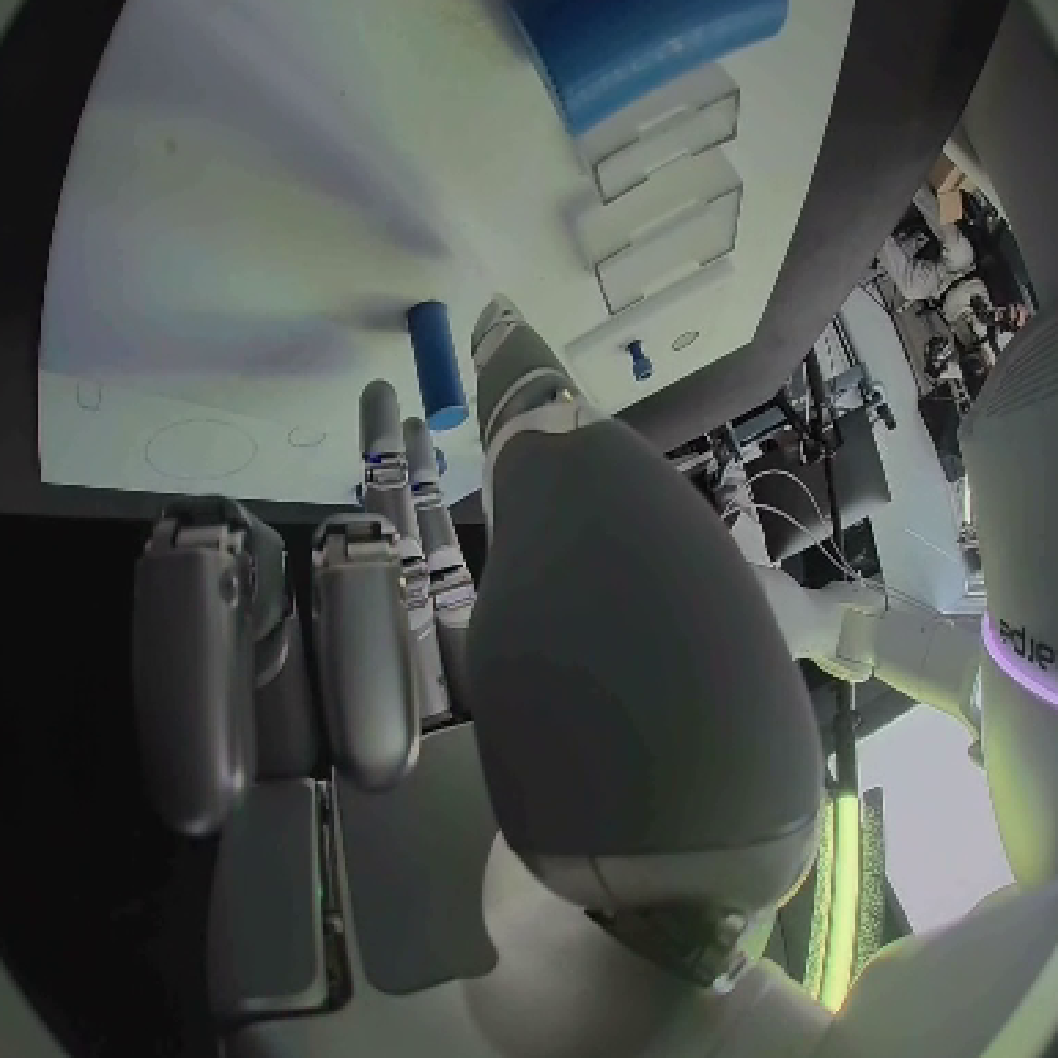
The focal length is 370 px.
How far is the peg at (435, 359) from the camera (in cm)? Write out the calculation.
Actual span ~ 4.6 cm
Edge pixels: (424, 302), (449, 428)
Apparent span = sqrt((449 - 424)**2 + (428 - 302)**2) = 128 px
Distance = focal length * actual span / apparent span = 370 * 4.6 / 128 = 13.3 cm
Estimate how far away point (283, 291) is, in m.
0.106
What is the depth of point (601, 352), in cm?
21.8
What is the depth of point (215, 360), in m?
0.113
